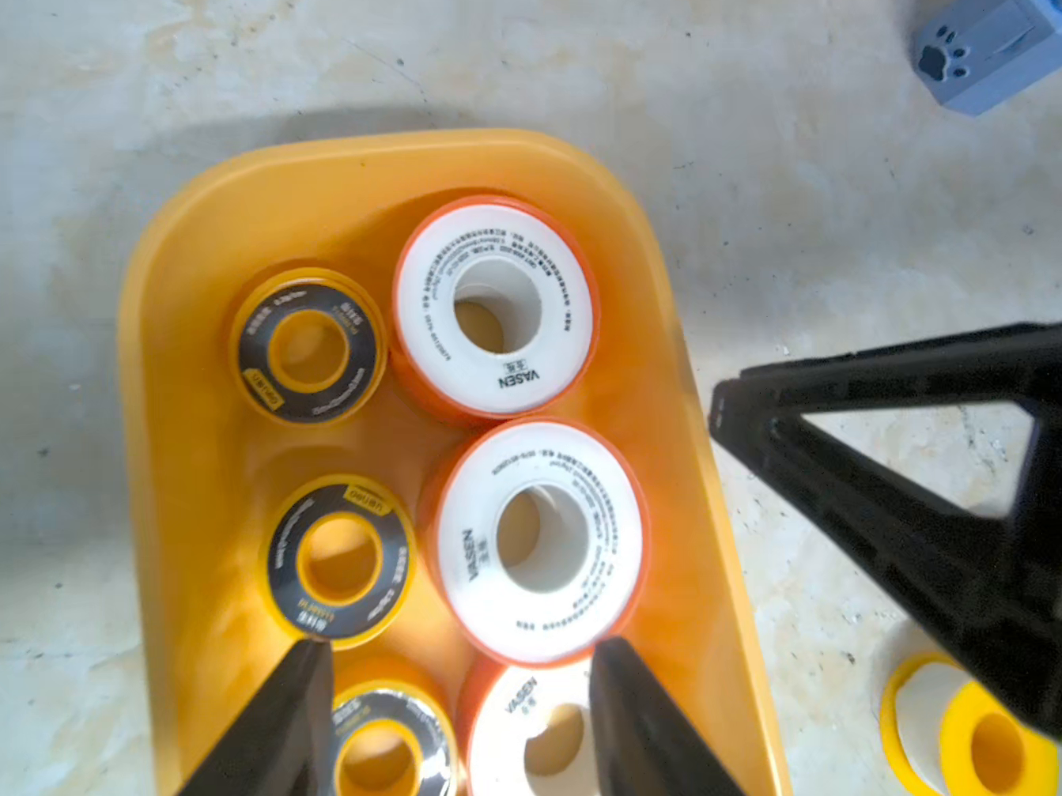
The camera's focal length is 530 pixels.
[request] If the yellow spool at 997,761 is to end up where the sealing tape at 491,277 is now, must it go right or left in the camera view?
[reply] left
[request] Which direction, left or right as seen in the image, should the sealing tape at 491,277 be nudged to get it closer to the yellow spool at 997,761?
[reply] right
